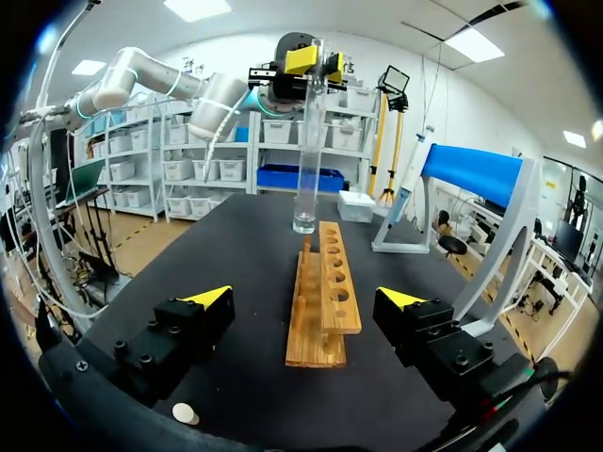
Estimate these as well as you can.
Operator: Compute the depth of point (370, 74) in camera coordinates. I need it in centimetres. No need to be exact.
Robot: 189 cm.
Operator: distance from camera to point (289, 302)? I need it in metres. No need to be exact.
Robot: 0.28 m.
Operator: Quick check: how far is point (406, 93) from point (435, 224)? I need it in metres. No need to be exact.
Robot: 1.73 m.
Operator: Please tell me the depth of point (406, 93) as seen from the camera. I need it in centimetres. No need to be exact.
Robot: 194 cm.
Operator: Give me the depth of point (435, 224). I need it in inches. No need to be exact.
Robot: 82 in.
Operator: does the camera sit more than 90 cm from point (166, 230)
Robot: Yes.
